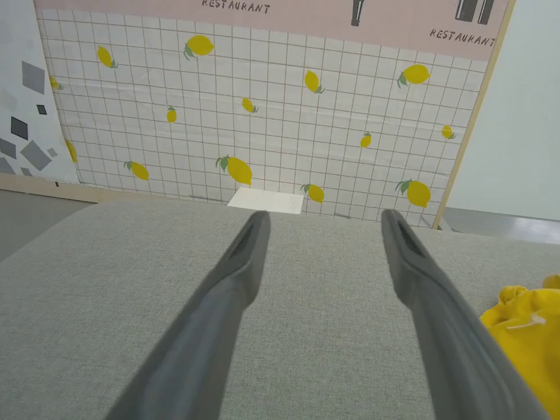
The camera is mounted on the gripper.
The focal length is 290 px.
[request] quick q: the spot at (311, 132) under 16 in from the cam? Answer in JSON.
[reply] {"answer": false}
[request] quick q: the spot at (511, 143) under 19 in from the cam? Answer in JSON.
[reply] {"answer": false}
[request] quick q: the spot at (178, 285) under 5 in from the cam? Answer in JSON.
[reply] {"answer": false}
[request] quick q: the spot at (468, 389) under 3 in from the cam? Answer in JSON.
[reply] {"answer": true}
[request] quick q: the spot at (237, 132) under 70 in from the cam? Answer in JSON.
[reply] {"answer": true}
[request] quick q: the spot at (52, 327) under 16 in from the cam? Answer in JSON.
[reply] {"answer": true}
